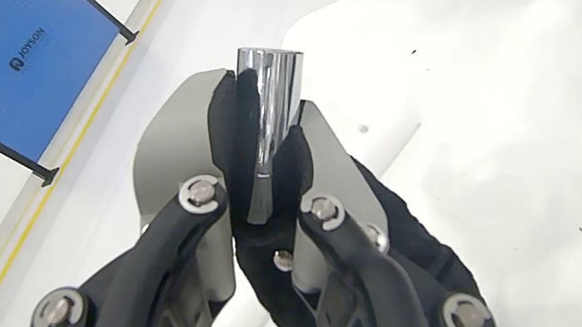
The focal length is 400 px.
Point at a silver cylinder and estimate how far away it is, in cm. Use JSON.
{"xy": [276, 70], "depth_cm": 10.8}
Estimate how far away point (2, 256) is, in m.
2.53
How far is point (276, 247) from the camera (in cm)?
10.9
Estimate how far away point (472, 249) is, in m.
0.33
